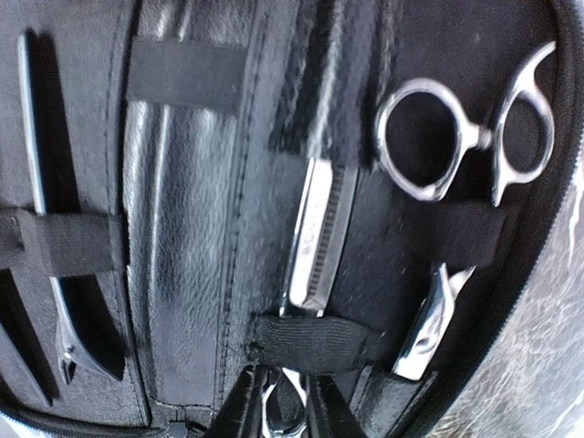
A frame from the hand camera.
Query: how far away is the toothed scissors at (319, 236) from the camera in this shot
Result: The depth is 3.2 inches.
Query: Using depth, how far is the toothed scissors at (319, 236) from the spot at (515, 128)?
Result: Somewhere around 2.5 inches.
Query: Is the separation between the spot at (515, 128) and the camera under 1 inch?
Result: No.
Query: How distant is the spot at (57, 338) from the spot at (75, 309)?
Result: Best guess: 0.6 inches.
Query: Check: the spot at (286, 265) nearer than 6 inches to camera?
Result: Yes.
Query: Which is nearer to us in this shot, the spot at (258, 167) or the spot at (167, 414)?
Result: The spot at (258, 167) is in front.
